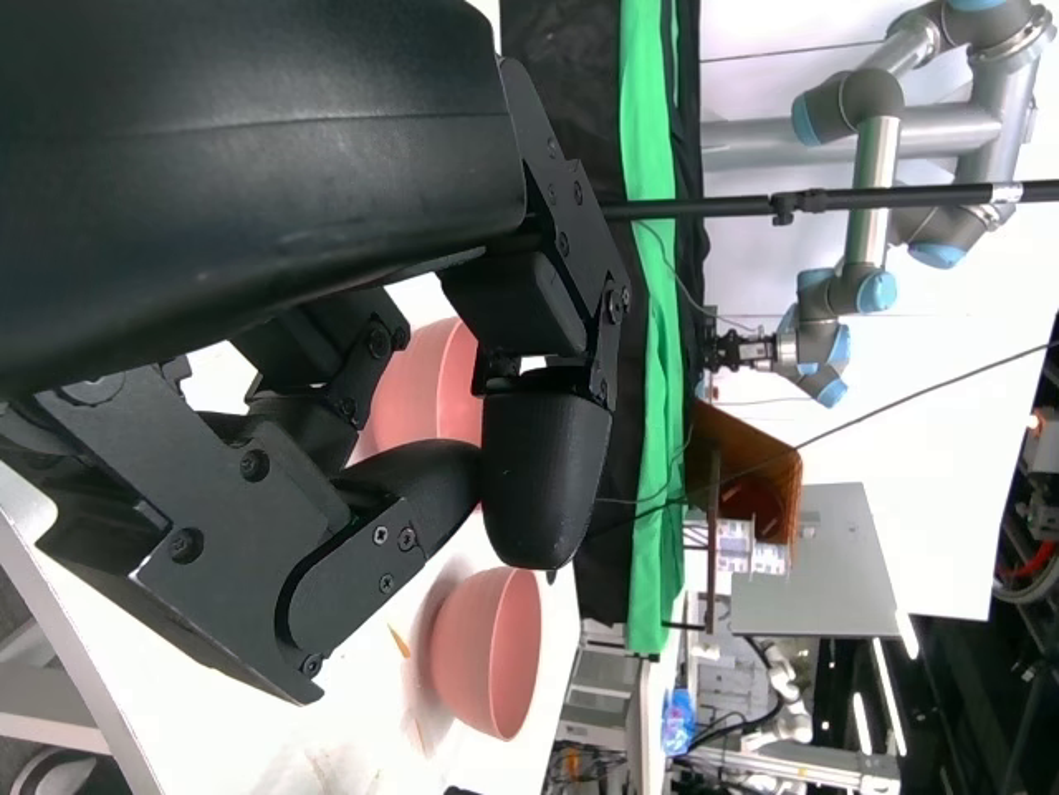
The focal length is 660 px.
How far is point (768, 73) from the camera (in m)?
1.90
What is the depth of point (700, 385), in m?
1.54
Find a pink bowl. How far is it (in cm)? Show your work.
Pixel: (487, 628)
Edge pixels: (476, 730), (492, 570)
Span in pixels = √((492 - 476)² + (730 - 570)²) = 161 px
Physical span ≈ 10.6 cm
Distance from the camera = focal length × physical span / span in pixels = 660 × 10.6 / 161 = 43.5 cm
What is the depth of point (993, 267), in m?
1.84
